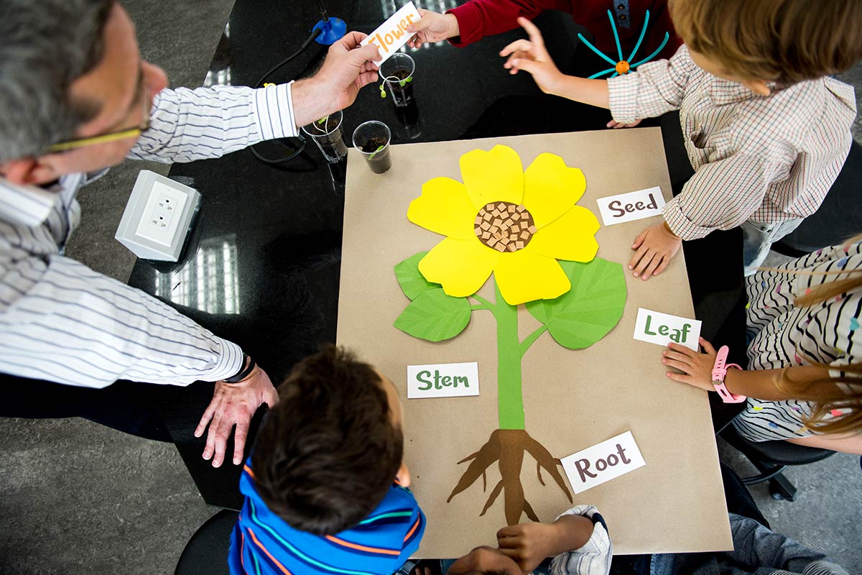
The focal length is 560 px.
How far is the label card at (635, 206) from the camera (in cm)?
126.1
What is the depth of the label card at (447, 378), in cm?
113.4
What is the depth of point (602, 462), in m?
1.061
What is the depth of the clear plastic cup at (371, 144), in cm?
133.0
